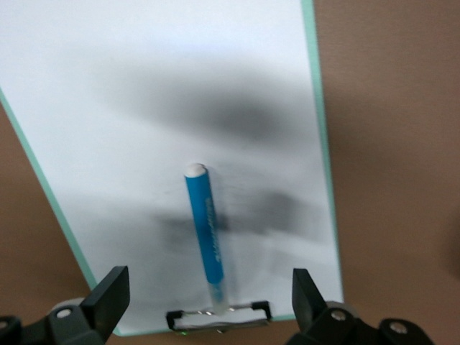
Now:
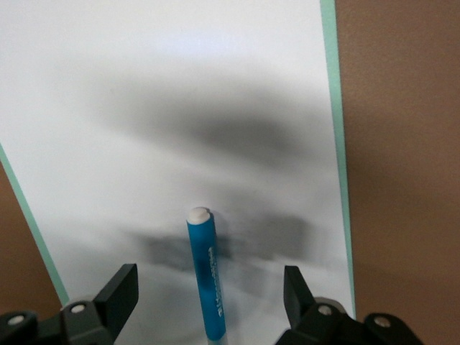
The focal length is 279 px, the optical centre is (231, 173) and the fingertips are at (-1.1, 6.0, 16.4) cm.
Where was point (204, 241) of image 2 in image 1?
[200, 192]
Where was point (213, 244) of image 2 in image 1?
[208, 196]
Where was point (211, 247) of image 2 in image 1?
[207, 198]
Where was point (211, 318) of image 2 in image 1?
[210, 264]
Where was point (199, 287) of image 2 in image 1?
[199, 239]
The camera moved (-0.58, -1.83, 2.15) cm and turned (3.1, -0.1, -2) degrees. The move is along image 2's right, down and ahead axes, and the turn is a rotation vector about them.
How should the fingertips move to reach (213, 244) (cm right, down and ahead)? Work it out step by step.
Match in image 1: (208, 196)
Lens distortion: small
With the camera's turn undone = (208, 196) rotated by (-3.1, 0.1, 2) degrees = (207, 210)
Shift in y = 210 - 244 = -34 px
Pixels from centre = 210 - 173 = 37 px
Depth = (focal length * move down - pixels from centre * move ahead) / shift = (279 * (-1.83) - 37 * 2.15) / (-34) = (-510.57 - 79.55) / (-34) = -590.12 / (-34) = 17.4 cm
Right of the camera = (x - centre x) * depth / focal length = (213 - 231) * 17.4 / 279 = -1.1 cm
Down from the camera = (y - centre y) * depth / focal length = (244 - 173) * 17.4 / 279 = 4.4 cm
Offset = (right, down, depth) - fingertips = (-1.1, 4.4, 17.4) - (-1.1, 6.0, 16.4) = (0.0, -1.6, 1.0) cm
Is that point where the fingertips would close? maybe
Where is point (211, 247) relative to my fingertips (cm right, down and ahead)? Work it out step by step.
Match in image 1: (207, 198)
Lens distortion: small
With the camera's turn undone = (207, 198) rotated by (-3.1, 0.1, 2) degrees = (206, 212)
Shift in y = 212 - 247 = -35 px
Pixels from centre = 212 - 173 = 39 px
Depth = (focal length * move down - pixels from centre * move ahead) / shift = (279 * (-1.83) - 39 * 2.15) / (-35) = (-510.57 - 83.85) / (-35) = -594.42 / (-35) = 17.0 cm
Right of the camera = (x - centre x) * depth / focal length = (211 - 231) * 17.0 / 279 = -1.2 cm
Down from the camera = (y - centre y) * depth / focal length = (247 - 173) * 17.0 / 279 = 4.5 cm
Offset = (right, down, depth) - fingertips = (-1.2, 4.5, 17.0) - (-1.1, 6.0, 16.4) = (-0.1, -1.5, 0.6) cm
Is that point where the fingertips would close? maybe
